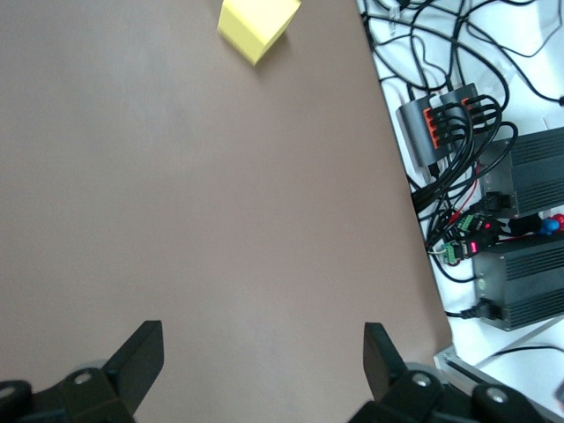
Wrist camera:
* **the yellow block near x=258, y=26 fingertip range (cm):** 33.5
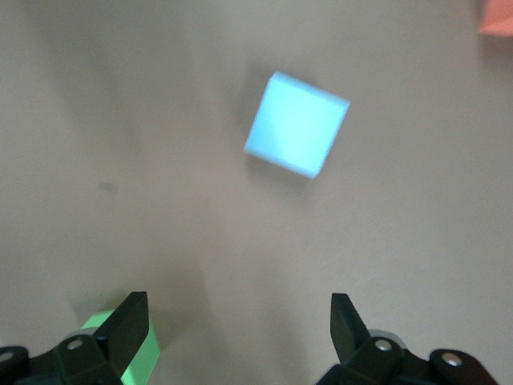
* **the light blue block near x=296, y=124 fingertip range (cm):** 14.0
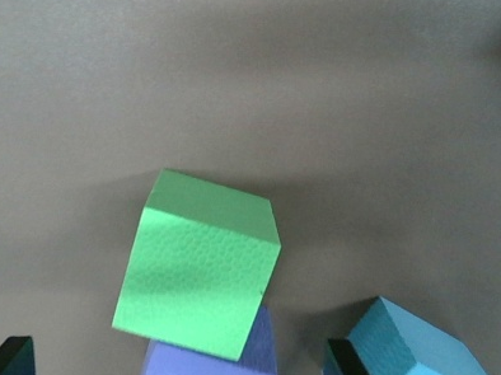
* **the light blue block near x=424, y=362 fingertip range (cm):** 12.9
